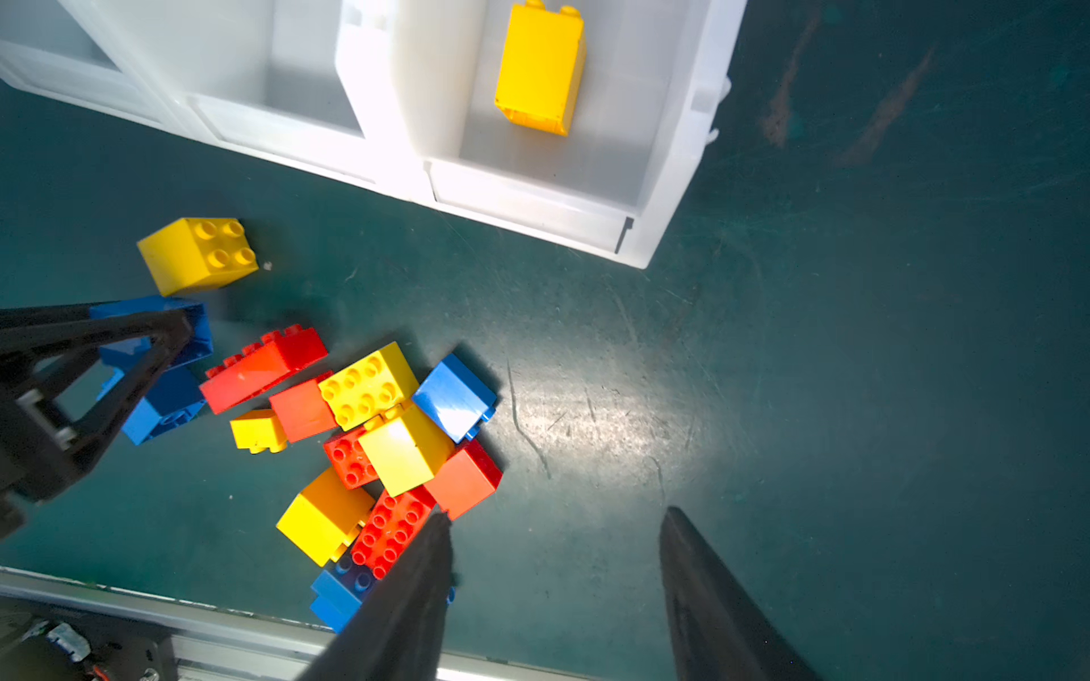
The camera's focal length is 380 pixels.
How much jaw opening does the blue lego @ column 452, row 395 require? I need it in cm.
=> 4.0 centimeters, roughly.
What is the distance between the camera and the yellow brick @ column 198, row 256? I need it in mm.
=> About 216 millimeters.
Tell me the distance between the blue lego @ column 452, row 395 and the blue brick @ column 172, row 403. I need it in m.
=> roughly 0.188 meters
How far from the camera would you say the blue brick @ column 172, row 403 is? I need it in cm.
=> Somewhere near 24.7 centimeters.
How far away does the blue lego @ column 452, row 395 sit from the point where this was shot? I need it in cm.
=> Maybe 22.5 centimeters.
